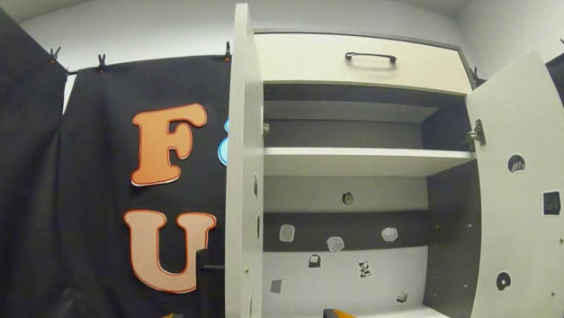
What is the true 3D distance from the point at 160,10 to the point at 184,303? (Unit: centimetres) About 198.7 cm apart.
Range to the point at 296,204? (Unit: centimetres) Roughly 77.7 cm from the viewpoint.
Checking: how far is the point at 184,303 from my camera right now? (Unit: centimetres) The camera is 81.1 cm from the point at 184,303.
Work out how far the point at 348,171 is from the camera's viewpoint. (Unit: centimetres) Close to 73.6 cm.
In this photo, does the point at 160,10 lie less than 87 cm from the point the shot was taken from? no
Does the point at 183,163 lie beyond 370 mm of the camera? yes
